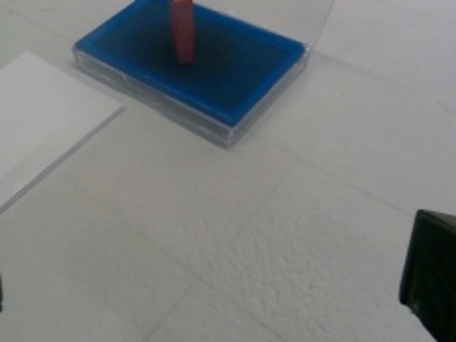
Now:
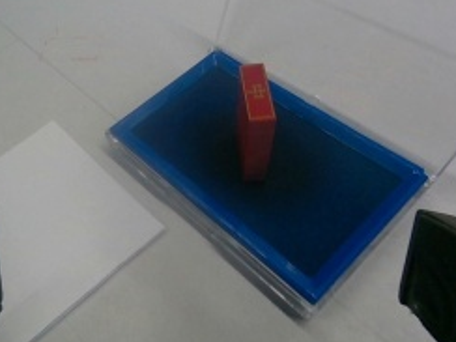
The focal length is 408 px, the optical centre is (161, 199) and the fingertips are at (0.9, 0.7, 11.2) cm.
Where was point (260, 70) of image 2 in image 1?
out of view
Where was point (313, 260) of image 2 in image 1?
[229, 103]
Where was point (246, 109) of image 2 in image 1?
out of view
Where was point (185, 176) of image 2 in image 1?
[135, 65]
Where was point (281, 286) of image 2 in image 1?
[208, 123]
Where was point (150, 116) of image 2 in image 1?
[106, 34]
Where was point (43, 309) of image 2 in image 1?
[35, 164]
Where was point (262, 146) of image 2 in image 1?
[187, 26]
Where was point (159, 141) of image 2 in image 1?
[114, 48]
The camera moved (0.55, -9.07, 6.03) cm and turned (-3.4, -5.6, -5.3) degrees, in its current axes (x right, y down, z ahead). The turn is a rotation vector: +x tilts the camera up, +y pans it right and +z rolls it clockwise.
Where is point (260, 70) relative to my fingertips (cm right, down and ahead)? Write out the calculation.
In image 1: out of view, so can't triangulate
Depth by eye ≈ 16.9 cm
Right of the camera = (x − centre x) × depth / focal length = (260 − 161) × 16.9 / 408 = 4.1 cm
Down from the camera = (y − centre y) × depth / focal length = (70 − 199) × 16.9 / 408 = -5.3 cm
From the fingertips = (right, down, depth) − fingertips = (4.1, -5.3, 16.9) − (0.9, 0.7, 11.2) = (3.2, -6.0, 5.7) cm
If I closed now, would that point be between the fingertips? no
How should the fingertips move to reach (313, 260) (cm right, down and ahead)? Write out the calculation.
In image 1: (229, 103)
Lens distortion: small
Without the rotation = (229, 103) rotated by (3.4, 5.6, 5.3) degrees = (282, 83)
Disparity in y = 83 − 260 = -177 px
Pixels from centre = 83 − 199 = -116 px
Depth = (focal length × move down − pixels from centre × move ahead) / disparity = (408 × (-9.07) − (-116) × 6.03) / (-177) = (-3700.56 − (-699.48)) / (-177) = -3001.08 / (-177) = 17.0 cm
Right of the camera = (x − centre x) × depth / focal length = (313 − 161) × 17.0 / 408 = 6.3 cm
Down from the camera = (y − centre y) × depth / focal length = (260 − 199) × 17.0 / 408 = 2.5 cm
From the fingertips = (right, down, depth) − fingertips = (6.3, 2.5, 17.0) − (0.9, 0.7, 11.2) = (5.4, 1.8, 5.8) cm
If I closed now, would that point be between the fingertips? no
